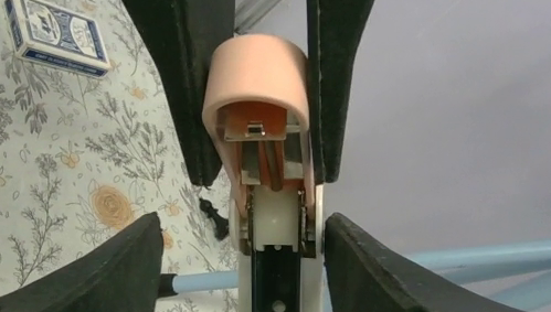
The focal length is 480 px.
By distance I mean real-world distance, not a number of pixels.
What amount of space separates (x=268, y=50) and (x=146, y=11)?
0.085ft

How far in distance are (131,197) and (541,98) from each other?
0.466 meters

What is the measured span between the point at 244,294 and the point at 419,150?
53.1 centimetres

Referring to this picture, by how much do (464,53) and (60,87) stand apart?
48.0 cm

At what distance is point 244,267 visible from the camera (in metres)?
0.143

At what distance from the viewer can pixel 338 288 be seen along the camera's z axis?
4.90 inches

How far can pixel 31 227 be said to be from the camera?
0.322 m

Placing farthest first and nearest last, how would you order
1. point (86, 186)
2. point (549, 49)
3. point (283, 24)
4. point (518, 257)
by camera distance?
1. point (283, 24)
2. point (549, 49)
3. point (86, 186)
4. point (518, 257)

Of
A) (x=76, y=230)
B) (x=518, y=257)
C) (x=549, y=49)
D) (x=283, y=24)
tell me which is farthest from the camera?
(x=283, y=24)

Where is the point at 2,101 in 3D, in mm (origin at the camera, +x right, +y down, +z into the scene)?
(-214, -42, 359)

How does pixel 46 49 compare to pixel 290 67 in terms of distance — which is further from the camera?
pixel 46 49

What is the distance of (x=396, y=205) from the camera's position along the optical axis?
640mm

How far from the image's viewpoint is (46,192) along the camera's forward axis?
0.347 meters

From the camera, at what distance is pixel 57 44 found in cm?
41.5

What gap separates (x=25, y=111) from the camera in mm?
372

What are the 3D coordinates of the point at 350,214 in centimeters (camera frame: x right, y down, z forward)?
(10.4, 8.2, 67.6)

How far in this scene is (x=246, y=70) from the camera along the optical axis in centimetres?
9.4

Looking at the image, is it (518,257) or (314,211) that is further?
(518,257)

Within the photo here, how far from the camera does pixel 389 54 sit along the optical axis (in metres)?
0.680

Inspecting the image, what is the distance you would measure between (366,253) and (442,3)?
2.020 feet

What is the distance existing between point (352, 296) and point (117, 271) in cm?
5.2

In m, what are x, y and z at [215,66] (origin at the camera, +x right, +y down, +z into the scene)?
(-0.013, -0.018, 0.099)
